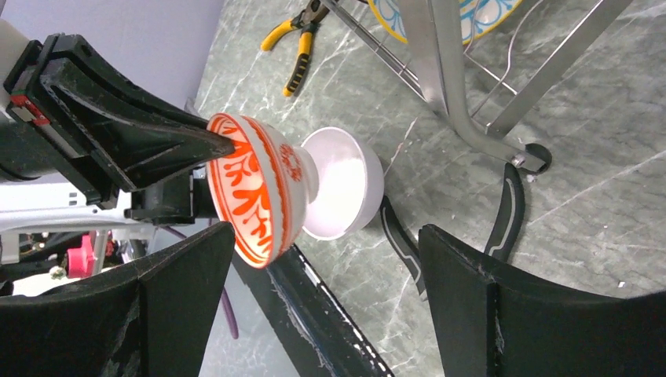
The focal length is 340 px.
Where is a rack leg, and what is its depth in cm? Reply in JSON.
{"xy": [539, 88], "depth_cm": 19.5}
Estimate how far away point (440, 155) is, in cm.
30.6
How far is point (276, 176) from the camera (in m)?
0.208
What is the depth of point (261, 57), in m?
0.529
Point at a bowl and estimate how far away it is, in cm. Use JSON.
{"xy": [246, 199], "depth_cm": 28.5}
